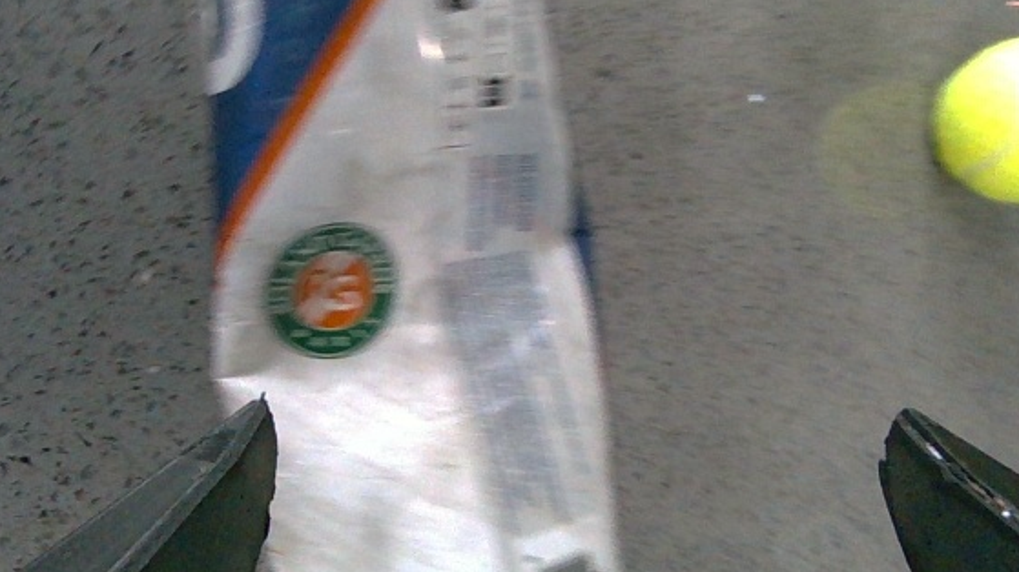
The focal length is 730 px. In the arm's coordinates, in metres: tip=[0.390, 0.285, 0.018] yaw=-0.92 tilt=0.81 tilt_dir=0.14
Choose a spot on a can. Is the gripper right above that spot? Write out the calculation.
Can: pixel (401, 275)
Spot straight below the gripper: (420, 409)
Offset right in the image: about -0.007 m
Offset up in the image: about 0.028 m
Image right, in the arm's axes = (cos(yaw), sin(yaw)) = (cos(-0.92), sin(-0.92)) = (0.606, -0.796)
Image up, in the arm's axes = (-sin(yaw), cos(yaw)) = (0.796, 0.606)
Move = offset right * image right + offset up * image up = -0.007 * (0.606, -0.796) + 0.028 * (0.796, 0.606) = (0.018, 0.023) m
Goal = tip + move = (0.390, 0.285) + (0.018, 0.023) = (0.408, 0.308) m
Distance to move = sqrt(0.018^2 + 0.023^2) = 0.029 m
Lined up (within 0.02 m)? 0.029 >= 0.02, so no
